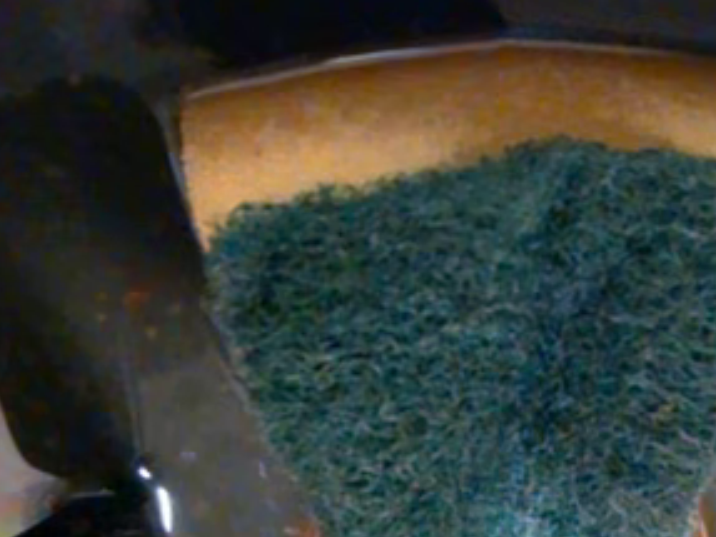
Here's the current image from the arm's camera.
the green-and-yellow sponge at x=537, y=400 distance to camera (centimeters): 7
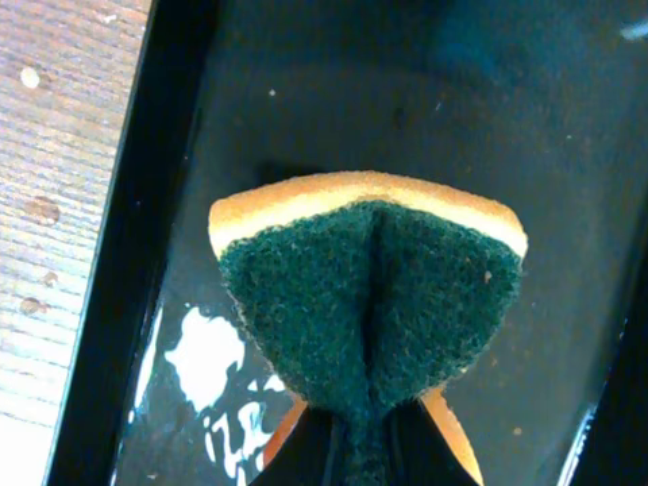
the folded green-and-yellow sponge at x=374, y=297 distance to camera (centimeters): 8
